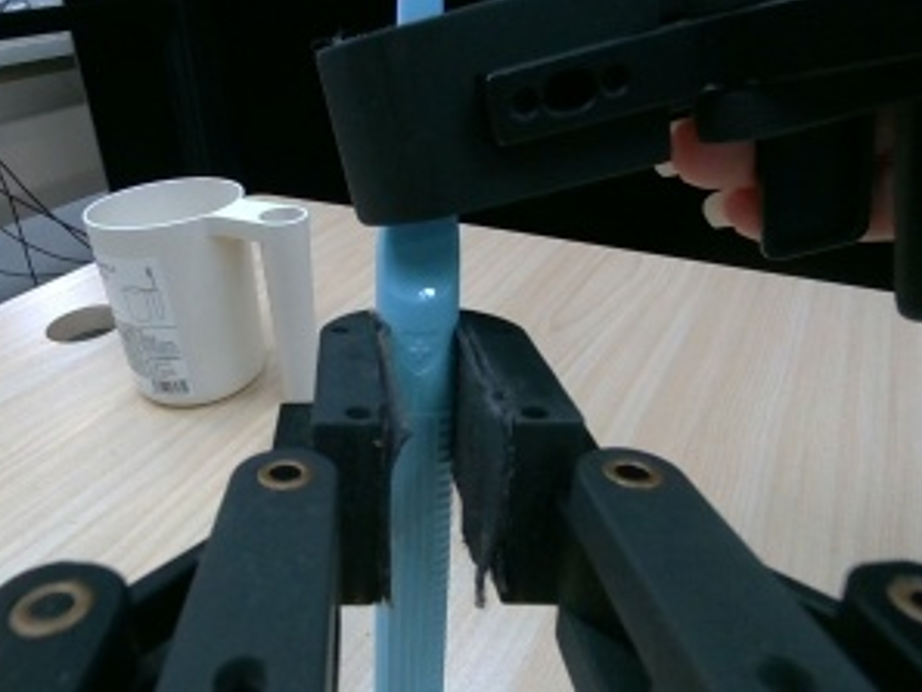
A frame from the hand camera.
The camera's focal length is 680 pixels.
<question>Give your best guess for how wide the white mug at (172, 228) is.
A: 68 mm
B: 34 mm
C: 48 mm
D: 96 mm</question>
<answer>D</answer>
